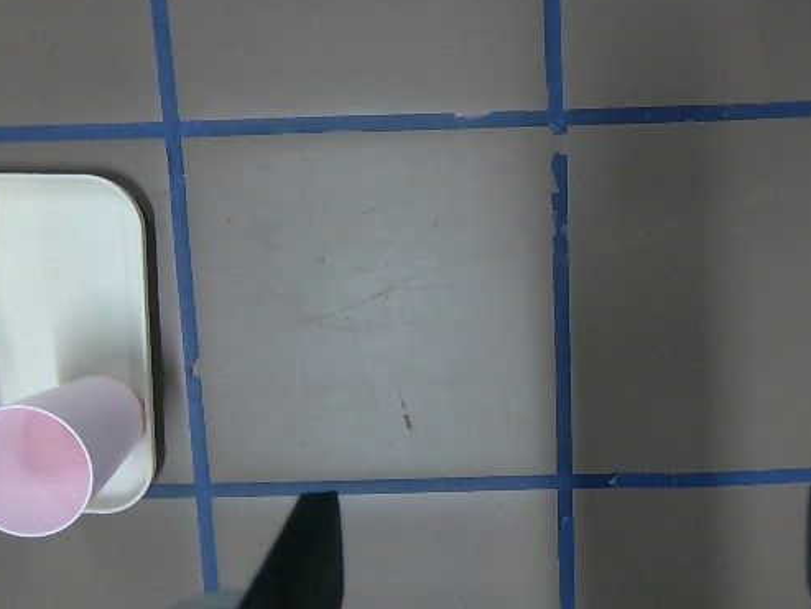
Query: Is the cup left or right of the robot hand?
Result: left
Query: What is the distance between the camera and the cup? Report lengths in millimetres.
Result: 479 millimeters
